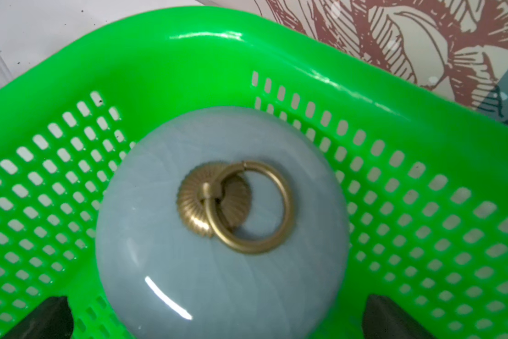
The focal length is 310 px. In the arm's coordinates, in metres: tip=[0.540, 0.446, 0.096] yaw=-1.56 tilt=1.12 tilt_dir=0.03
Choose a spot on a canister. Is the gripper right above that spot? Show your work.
Canister: at (220, 238)
Where the gripper would land: (214, 312)
Gap right in the image: about 0.003 m
Gap up in the image: about 0.010 m
Image right, in the arm's axes = (cos(yaw), sin(yaw)) = (cos(-1.56), sin(-1.56)) = (0.011, -1.000)
Image up, in the arm's axes = (-sin(yaw), cos(yaw)) = (1.000, 0.011)
Move = gap right * image right + gap up * image up = 0.003 * (0.011, -1.000) + 0.010 * (1.000, 0.011) = (0.010, -0.003) m
Goal = tip + move = (0.540, 0.446) + (0.010, -0.003) = (0.550, 0.443) m
Length of the move = sqrt(0.010^2 + (-0.003)^2) = 0.010 m
Lined up (within 0.02 m)? 0.010 < 0.02, so yes
